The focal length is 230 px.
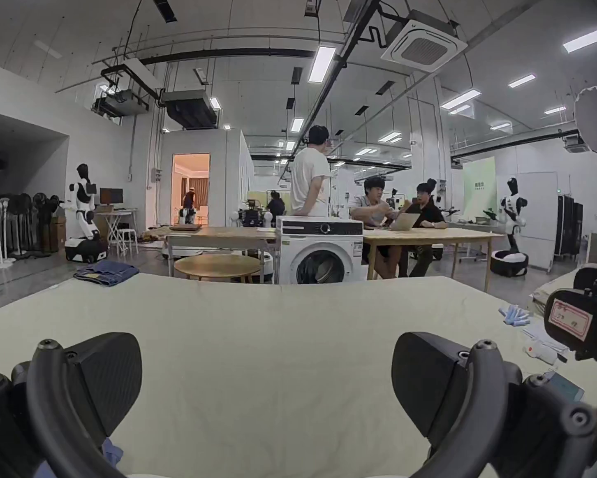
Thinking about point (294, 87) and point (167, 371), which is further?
point (294, 87)

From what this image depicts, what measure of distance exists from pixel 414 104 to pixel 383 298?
7361mm

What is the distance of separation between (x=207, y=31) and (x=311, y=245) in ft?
19.232

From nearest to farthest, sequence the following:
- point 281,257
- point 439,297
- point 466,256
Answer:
1. point 439,297
2. point 281,257
3. point 466,256

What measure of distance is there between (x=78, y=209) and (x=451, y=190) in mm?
8890

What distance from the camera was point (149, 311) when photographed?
651 mm

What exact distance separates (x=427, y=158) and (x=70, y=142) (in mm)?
8893

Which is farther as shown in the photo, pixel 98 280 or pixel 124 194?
pixel 124 194

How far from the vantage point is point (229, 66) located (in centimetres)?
565.5

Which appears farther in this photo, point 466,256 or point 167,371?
point 466,256

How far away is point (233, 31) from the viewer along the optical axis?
12.918 ft

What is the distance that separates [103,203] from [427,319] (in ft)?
18.106

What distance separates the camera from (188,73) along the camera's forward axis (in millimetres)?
5647

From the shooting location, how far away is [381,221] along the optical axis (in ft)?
8.147

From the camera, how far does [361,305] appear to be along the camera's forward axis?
878 millimetres

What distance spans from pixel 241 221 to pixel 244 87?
669.4cm

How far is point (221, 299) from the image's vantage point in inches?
33.67

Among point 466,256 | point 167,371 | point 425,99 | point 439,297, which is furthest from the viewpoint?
point 425,99

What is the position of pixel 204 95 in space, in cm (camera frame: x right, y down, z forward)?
(-206.1, -329.7, 437.9)

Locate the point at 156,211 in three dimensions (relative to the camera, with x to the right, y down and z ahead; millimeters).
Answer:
(-3902, -728, 5624)

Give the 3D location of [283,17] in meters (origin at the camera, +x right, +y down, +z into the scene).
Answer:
(-0.110, -4.906, 3.647)

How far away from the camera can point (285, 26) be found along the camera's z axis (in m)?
3.970

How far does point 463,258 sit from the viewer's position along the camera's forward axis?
13.077 ft
